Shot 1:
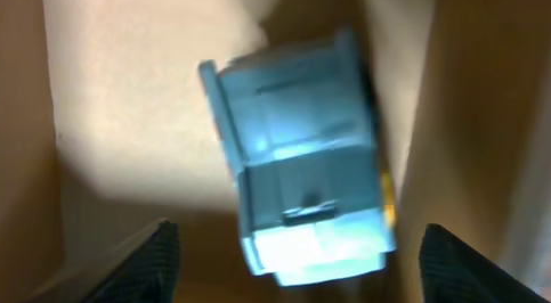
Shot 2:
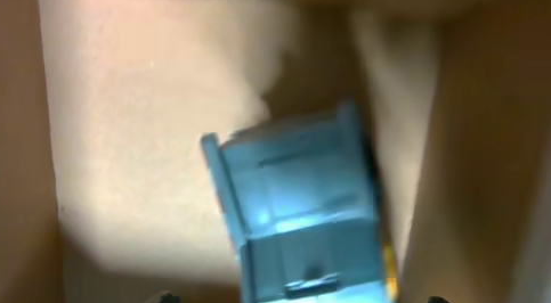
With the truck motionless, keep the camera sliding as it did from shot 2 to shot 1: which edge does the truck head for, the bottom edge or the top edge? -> the top edge
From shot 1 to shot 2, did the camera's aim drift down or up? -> up
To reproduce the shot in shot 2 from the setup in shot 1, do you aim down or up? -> up
